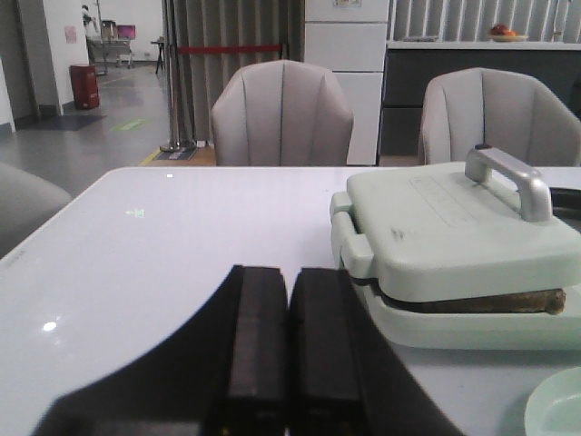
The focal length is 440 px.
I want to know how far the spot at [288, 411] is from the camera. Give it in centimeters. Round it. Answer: Depth: 7 centimeters.
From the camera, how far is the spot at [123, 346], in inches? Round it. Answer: Somewhere near 16 inches.
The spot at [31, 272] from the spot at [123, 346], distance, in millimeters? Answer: approx 203 millimeters
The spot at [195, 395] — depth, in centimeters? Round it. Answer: It's about 7 centimeters away.
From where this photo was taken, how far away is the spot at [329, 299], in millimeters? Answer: It's roughly 100 millimeters from the lens.
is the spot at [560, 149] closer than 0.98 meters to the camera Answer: No
